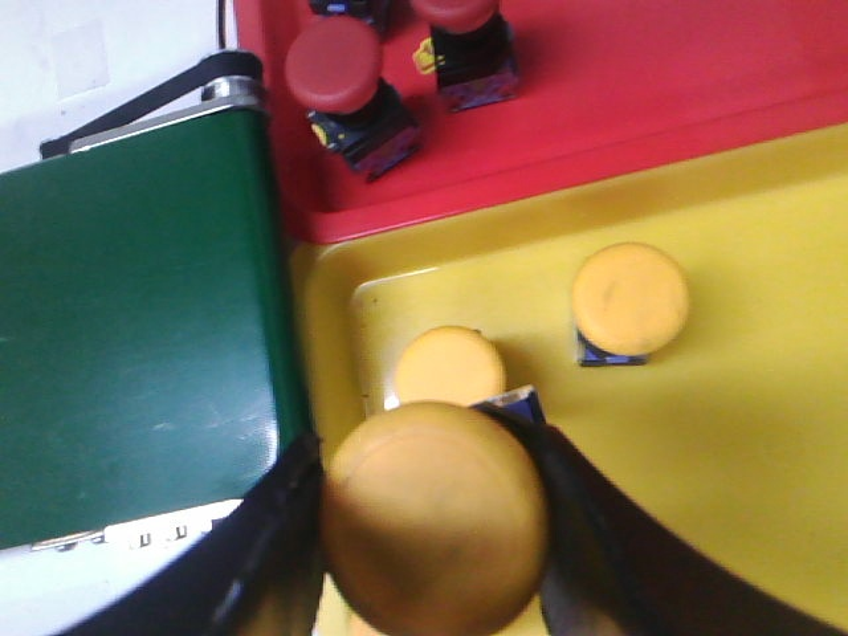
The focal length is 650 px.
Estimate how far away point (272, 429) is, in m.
0.24
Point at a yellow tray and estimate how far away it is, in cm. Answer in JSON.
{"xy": [722, 436], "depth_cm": 27.4}
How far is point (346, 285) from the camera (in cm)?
30.3
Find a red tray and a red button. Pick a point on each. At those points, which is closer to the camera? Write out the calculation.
Red tray: pixel (649, 82), depth ≈ 30.5 cm
Red button: pixel (334, 62), depth ≈ 24.7 cm
Comparison: 24.7 < 30.5
Closer: red button
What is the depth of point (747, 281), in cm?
28.3
